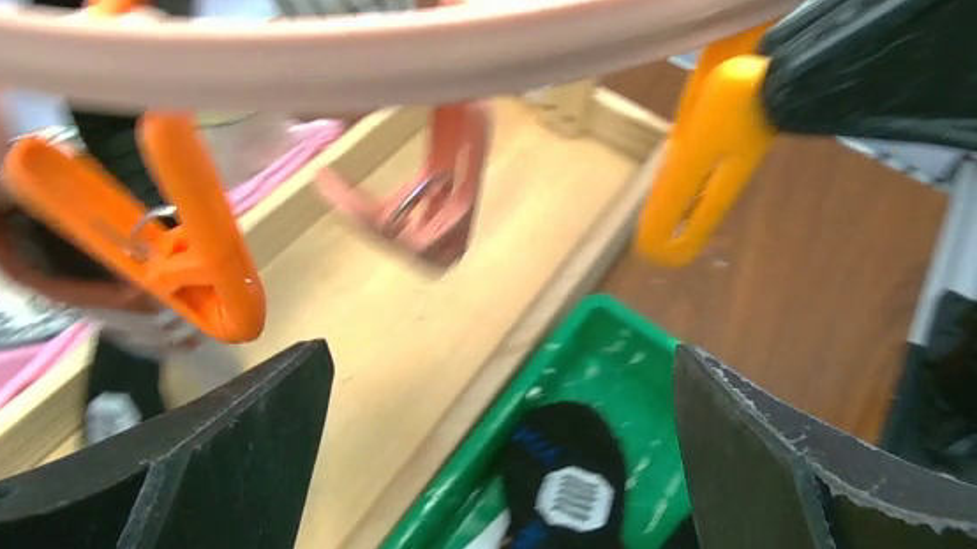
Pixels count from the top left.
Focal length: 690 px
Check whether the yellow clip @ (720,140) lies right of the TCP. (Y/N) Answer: Y
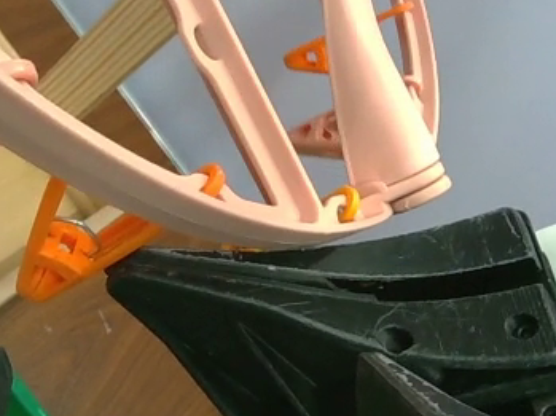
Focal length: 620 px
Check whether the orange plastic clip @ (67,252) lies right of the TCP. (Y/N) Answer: N
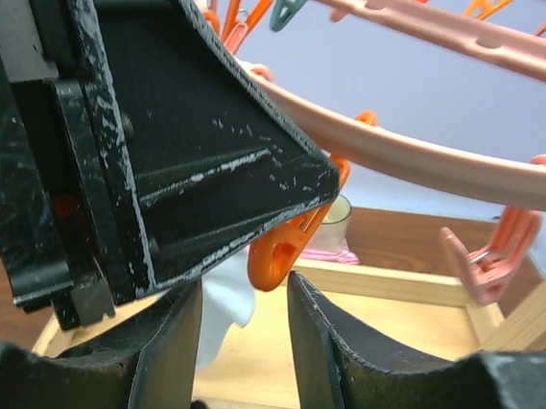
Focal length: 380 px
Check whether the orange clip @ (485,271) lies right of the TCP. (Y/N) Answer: Y
